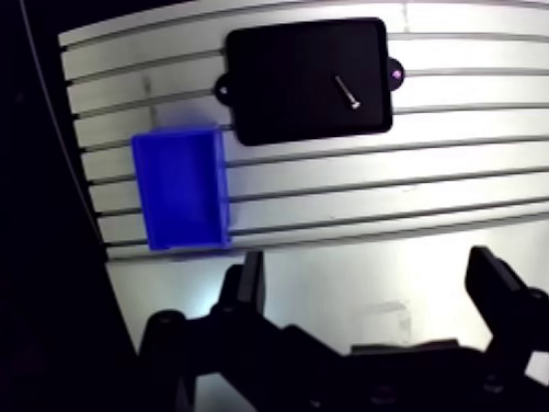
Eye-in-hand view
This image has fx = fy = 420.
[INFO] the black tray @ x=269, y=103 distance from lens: 52 centimetres
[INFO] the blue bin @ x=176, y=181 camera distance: 57 centimetres
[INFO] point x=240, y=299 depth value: 13 centimetres
